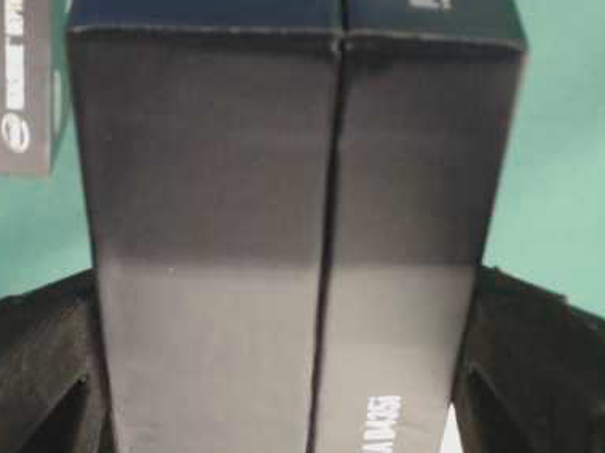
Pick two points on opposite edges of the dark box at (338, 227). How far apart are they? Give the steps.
Physical size: about 4.7 cm
Endpoints: (91, 227), (486, 227)
Apparent size = 486 - 91 = 395 px
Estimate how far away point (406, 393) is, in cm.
14.5
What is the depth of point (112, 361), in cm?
14.0
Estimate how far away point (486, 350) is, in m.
0.135
